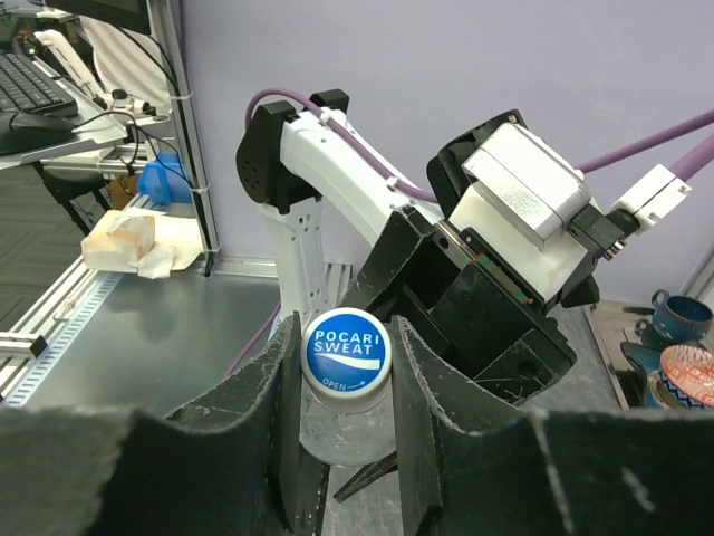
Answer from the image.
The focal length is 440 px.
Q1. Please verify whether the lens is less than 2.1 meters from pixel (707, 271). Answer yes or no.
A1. yes

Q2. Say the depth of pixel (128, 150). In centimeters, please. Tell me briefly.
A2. The estimated depth of pixel (128, 150) from the camera is 129.0 centimeters.

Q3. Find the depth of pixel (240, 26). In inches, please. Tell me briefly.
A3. Relative to the camera, pixel (240, 26) sits at a depth of 26.8 inches.

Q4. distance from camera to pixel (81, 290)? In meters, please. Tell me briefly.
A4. Relative to the camera, pixel (81, 290) sits at a depth of 0.856 meters.

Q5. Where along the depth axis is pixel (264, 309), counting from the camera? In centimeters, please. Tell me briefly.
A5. The estimated depth of pixel (264, 309) from the camera is 84.0 centimeters.

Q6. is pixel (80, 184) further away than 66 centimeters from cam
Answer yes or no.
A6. yes

